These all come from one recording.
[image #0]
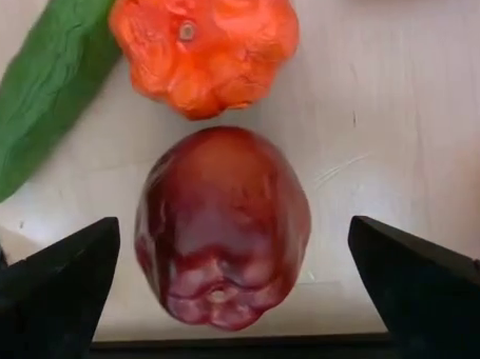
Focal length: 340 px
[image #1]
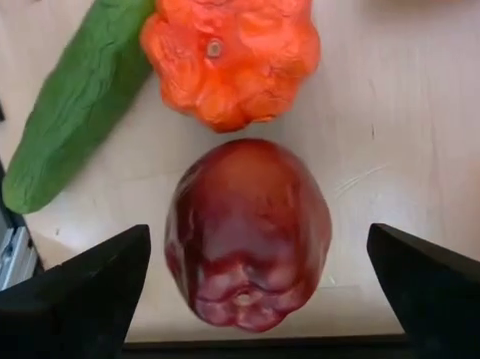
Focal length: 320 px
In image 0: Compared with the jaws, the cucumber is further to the left in the image.
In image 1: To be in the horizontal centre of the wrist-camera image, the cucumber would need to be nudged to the right.
